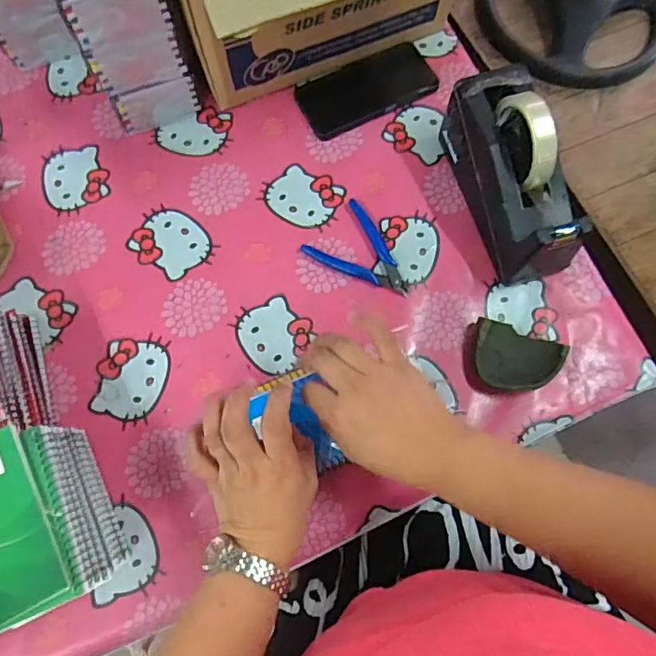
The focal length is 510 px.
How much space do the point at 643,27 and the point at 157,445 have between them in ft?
4.04

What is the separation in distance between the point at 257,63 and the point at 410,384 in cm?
40.6

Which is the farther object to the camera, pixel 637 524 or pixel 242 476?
pixel 242 476

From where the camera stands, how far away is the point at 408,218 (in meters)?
0.57

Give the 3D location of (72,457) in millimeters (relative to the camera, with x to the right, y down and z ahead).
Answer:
(-220, 112, 437)

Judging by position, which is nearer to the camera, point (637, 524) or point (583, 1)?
point (637, 524)

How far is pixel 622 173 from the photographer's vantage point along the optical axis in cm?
97.1

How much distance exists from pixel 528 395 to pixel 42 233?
544 millimetres

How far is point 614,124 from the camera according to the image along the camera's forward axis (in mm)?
991

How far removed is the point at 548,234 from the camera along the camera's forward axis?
472 millimetres

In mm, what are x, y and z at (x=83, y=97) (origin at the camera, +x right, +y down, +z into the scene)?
(-294, -278, 612)

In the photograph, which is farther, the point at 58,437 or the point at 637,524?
the point at 58,437

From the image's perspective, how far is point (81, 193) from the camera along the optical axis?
577mm

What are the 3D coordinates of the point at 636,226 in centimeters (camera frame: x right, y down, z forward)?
(56.9, -18.8, 93.6)

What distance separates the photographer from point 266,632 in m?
0.36

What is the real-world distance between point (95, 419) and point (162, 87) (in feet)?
1.20

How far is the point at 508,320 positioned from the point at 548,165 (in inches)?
6.26

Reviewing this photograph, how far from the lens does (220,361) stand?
523mm

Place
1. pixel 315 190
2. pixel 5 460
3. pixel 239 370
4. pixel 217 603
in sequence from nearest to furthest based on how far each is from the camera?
pixel 217 603 → pixel 5 460 → pixel 239 370 → pixel 315 190

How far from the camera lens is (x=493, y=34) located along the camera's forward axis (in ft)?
3.52

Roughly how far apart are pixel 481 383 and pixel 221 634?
324 mm

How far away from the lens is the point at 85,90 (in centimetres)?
61.9

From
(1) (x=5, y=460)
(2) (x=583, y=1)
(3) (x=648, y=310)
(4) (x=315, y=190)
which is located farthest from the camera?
(2) (x=583, y=1)
